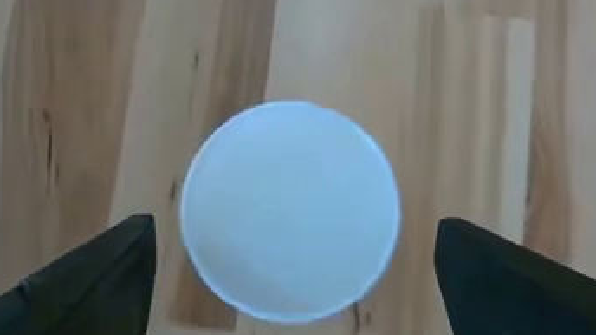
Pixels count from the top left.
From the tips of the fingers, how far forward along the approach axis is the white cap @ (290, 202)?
6 mm

